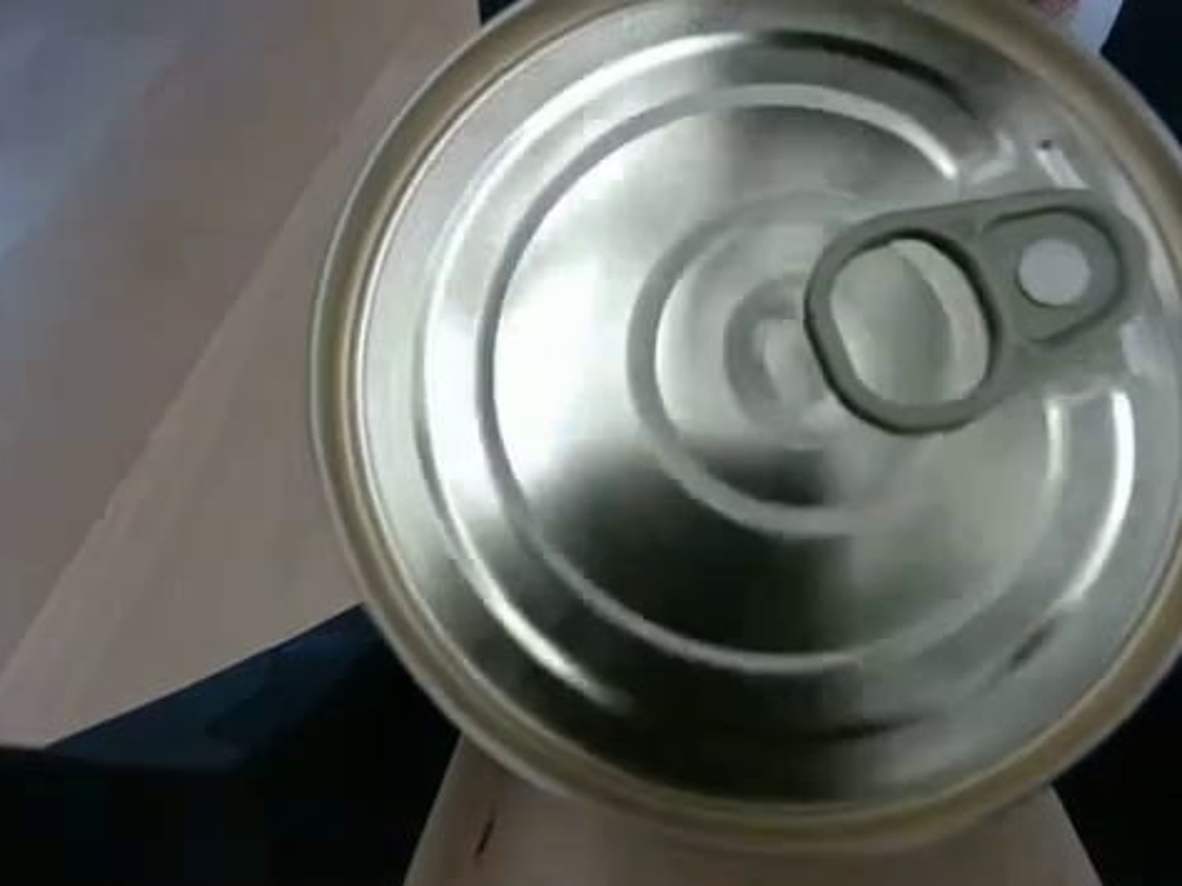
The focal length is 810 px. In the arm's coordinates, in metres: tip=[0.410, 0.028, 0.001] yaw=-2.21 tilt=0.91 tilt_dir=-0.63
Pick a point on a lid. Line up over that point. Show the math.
Lid: at (789, 400)
Going straight down, the gripper lands at: (745, 597)
Offset right in the image ~ 0.002 m
Offset up in the image ~ 0.000 m
Image right, in the arm's axes = (cos(yaw), sin(yaw)) = (cos(-2.21), sin(-2.21)) = (-0.597, -0.803)
Image up, in the arm's axes = (-sin(yaw), cos(yaw)) = (0.803, -0.597)
Move = offset right * image right + offset up * image up = 0.002 * (-0.597, -0.803) + 0.000 * (0.803, -0.597) = (-0.001, -0.002) m
Target = tip + move = (0.410, 0.028) + (-0.001, -0.002) = (0.409, 0.026) m
Length of the move = sqrt((-0.001)**2 + (-0.002)**2) = 0.002 m
Lined up to begin with (within 0.02 m)? 0.002 < 0.02, so yes
